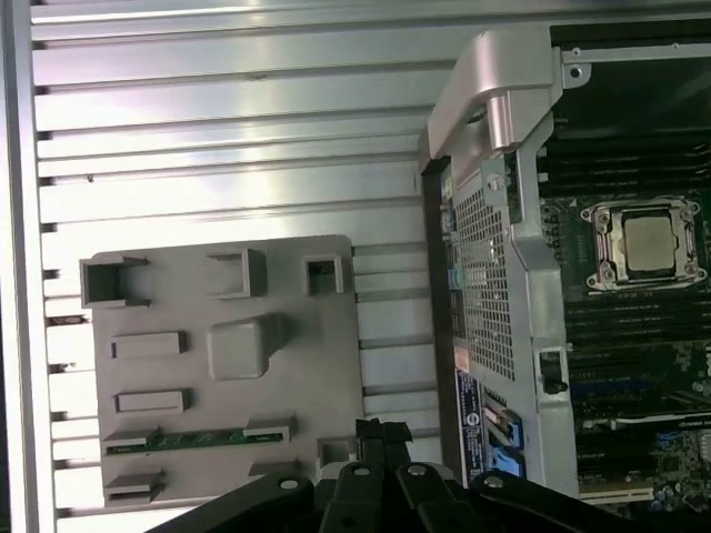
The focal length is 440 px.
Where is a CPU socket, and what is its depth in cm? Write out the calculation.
Pixel: (646, 241)
Edges: (596, 249), (694, 239)
Size in the image = sqrt((694 - 596)**2 + (249 - 239)**2) = 99 px
True size ~ 8.4 cm
Distance from the camera = focal length * true size / size in the image = 440 * 8.4 / 99 = 37.3 cm
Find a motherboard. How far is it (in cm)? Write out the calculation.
Pixel: (626, 202)
Edges: (624, 139), (629, 512)
Size in the image = sqrt((629 - 624)**2 + (512 - 139)**2) = 373 px
True size ~ 30.6 cm
Distance from the camera = focal length * true size / size in the image = 440 * 30.6 / 373 = 36.1 cm
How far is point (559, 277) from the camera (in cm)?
20.8
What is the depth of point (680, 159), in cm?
36.5
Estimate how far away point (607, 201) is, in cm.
36.2
